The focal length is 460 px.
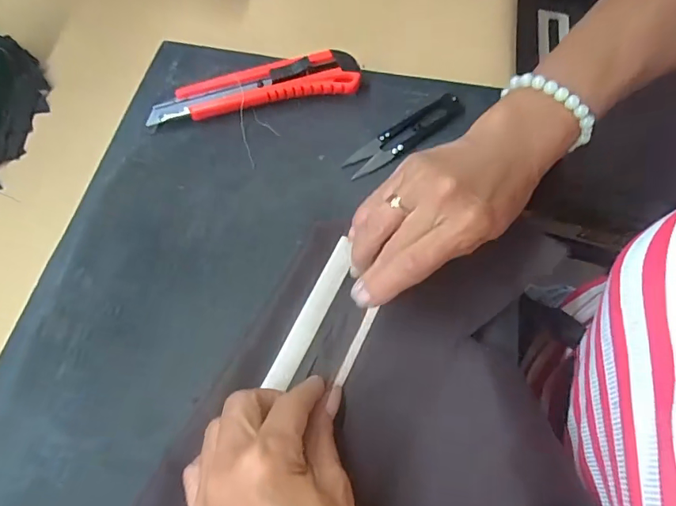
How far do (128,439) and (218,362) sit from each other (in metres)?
0.060

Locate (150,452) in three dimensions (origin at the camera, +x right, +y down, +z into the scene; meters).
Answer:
(-0.101, 0.107, 0.245)

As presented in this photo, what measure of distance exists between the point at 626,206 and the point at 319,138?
1.289ft

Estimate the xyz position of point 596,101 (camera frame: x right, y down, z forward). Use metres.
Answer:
(0.157, -0.092, 0.278)

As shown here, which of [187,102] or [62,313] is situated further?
[187,102]

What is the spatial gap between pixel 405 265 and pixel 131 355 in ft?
0.551

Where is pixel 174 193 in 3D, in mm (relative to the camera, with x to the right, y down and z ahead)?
(-113, -41, 317)

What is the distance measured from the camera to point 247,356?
0.879ft

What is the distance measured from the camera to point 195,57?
36.4 centimetres

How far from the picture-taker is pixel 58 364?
0.266m

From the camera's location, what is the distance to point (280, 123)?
33.8 cm

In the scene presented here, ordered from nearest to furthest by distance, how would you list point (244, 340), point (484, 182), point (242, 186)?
1. point (484, 182)
2. point (244, 340)
3. point (242, 186)

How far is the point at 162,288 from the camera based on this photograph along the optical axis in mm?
285

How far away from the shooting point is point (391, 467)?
0.816 ft

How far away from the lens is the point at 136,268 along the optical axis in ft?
0.948

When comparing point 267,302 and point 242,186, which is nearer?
point 267,302

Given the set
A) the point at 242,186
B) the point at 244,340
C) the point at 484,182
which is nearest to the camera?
the point at 484,182

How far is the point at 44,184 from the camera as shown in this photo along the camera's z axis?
1.174 ft

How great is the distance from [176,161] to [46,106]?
145 mm

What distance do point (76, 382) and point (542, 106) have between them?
31.5 centimetres

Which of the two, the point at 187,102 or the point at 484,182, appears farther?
the point at 187,102

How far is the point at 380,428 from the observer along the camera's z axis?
0.837ft

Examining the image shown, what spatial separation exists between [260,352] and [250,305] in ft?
0.100
